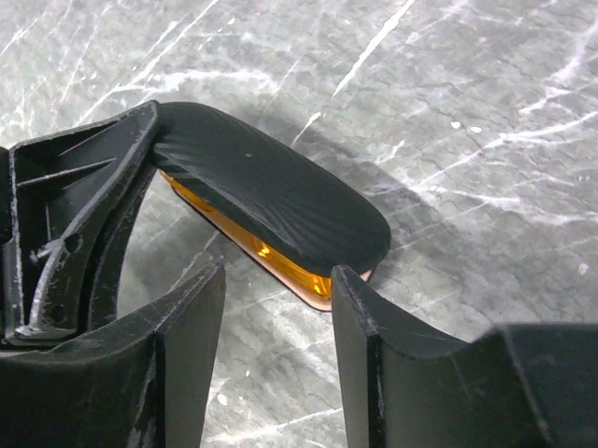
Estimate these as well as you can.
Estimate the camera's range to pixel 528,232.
0.202 m.

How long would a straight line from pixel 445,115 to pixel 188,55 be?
0.193 m.

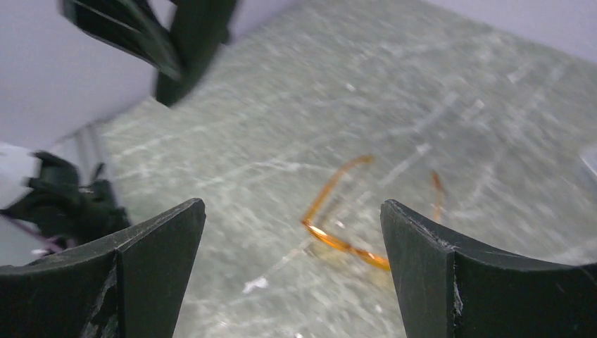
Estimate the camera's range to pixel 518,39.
0.513 m.

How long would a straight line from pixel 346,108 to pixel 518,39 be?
0.315 m.

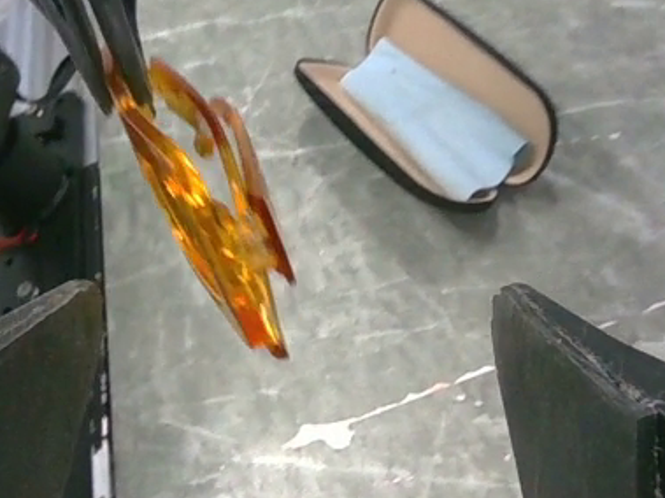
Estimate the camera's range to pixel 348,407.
0.394 m.

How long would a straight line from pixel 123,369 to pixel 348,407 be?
0.147 m.

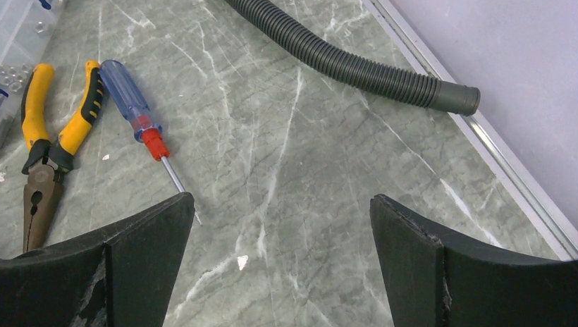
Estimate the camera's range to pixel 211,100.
0.256 m.

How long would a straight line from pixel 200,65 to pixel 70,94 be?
0.111 m.

